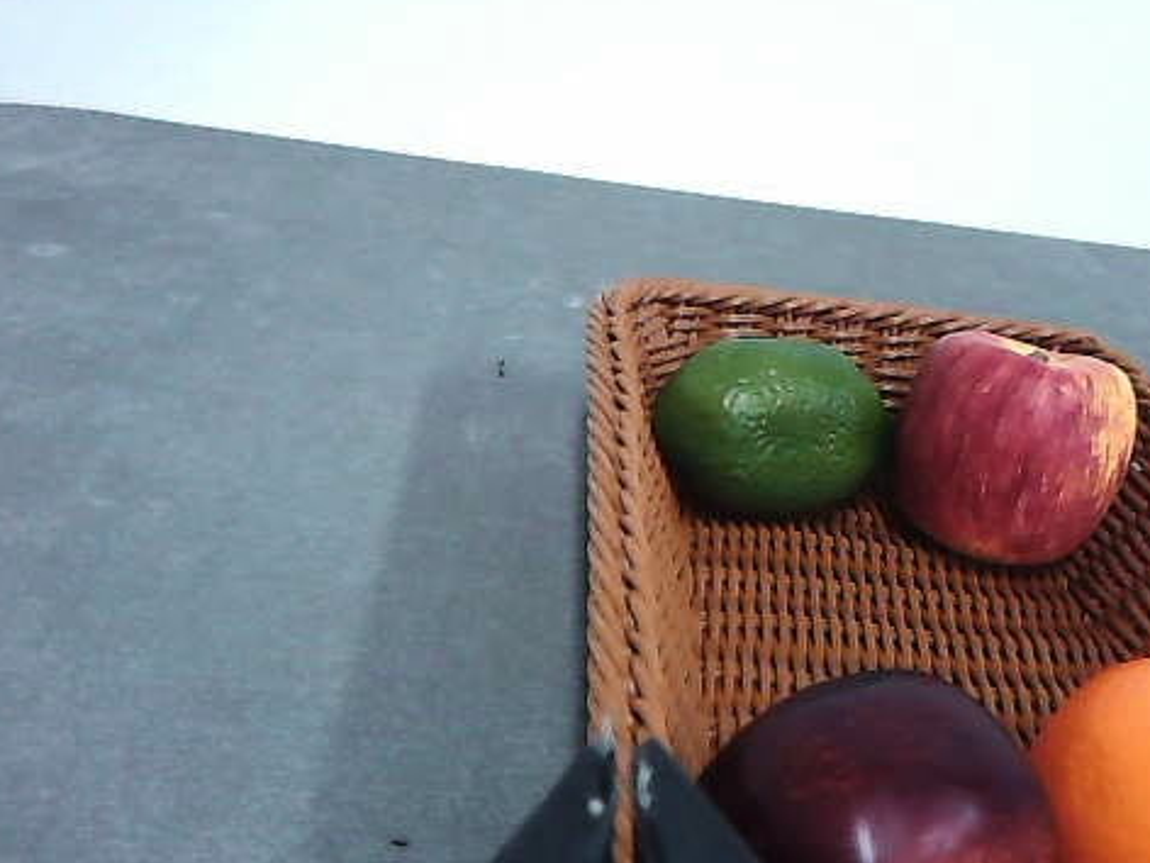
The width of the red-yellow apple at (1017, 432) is 6.8 centimetres.
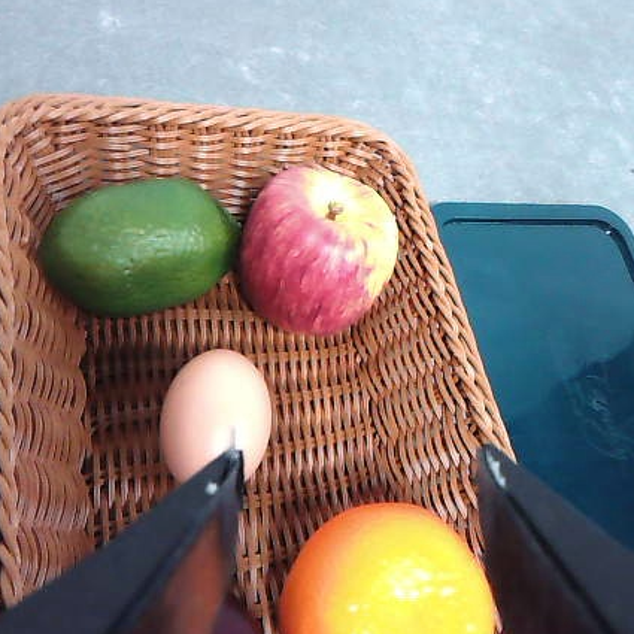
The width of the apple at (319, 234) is 6.8 centimetres.
